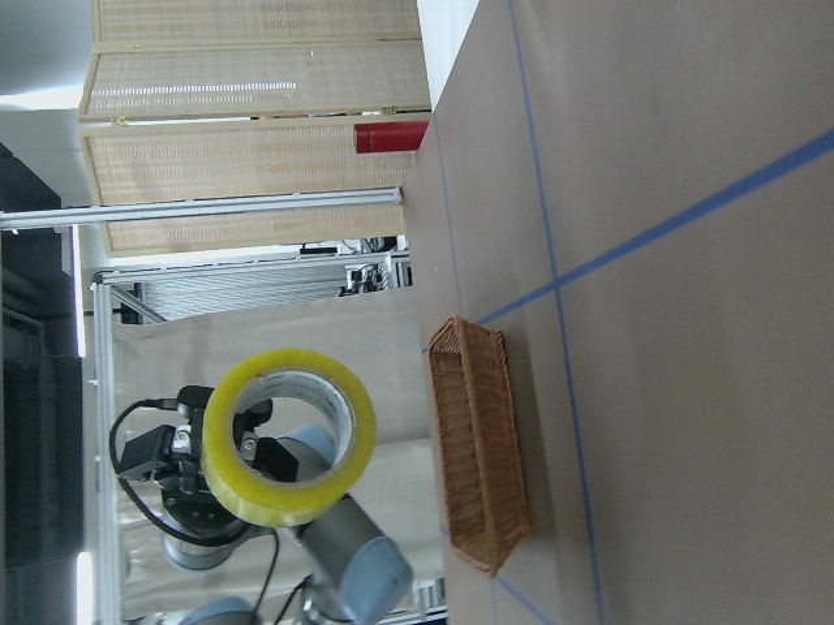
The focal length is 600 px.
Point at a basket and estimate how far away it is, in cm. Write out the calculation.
Pixel: (467, 357)
Endpoints: (464, 320), (495, 573)
Size in pixels = √((495 - 464)² + (573 - 320)²) = 255 px
True size ≈ 32.2 cm
Distance from the camera = focal length · true size / size in pixels = 600 · 32.2 / 255 = 75.8 cm
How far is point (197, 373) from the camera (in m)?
1.902
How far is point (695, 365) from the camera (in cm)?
43.3
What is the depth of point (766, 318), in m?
0.363
